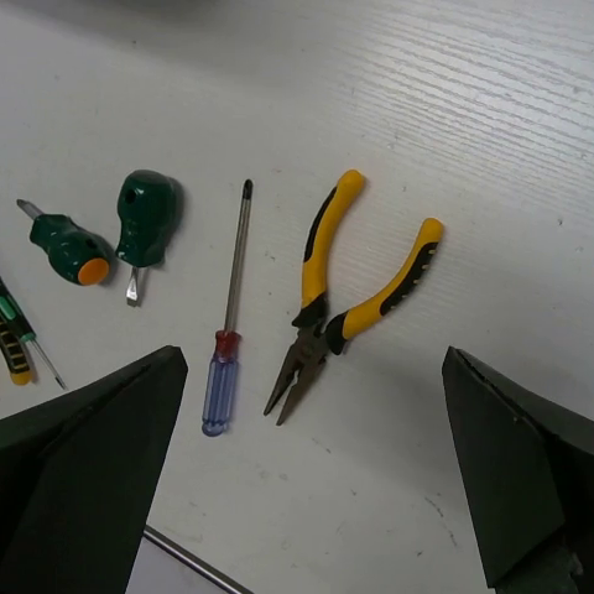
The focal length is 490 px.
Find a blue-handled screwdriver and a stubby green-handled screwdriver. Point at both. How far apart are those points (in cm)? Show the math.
Blue-handled screwdriver: at (223, 371), depth ≈ 31.8 cm
Stubby green-handled screwdriver: at (77, 253), depth ≈ 32.2 cm
Difference across the image ≈ 12.7 cm
Depth difference = 32.2 - 31.8 = 0.4 cm
Straight-line distance = sqrt(difference across the image^2 + depth difference^2) = sqrt(12.7^2 + 0.4^2) = 12.7 cm
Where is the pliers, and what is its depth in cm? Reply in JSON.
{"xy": [318, 339], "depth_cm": 28.9}
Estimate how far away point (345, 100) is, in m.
0.268
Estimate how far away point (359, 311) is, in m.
0.276
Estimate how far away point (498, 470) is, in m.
0.104
